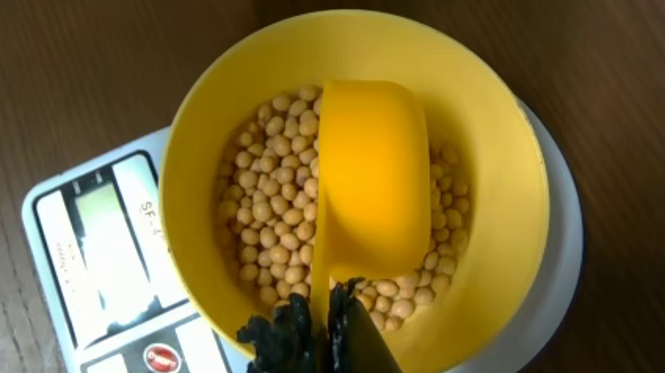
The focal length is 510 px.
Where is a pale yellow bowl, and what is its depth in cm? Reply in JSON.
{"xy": [358, 46], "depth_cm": 18.0}
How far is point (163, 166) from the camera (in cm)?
15.9
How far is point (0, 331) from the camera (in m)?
0.22
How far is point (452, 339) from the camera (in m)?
0.16
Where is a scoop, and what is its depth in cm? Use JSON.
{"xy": [370, 239], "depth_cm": 13.9}
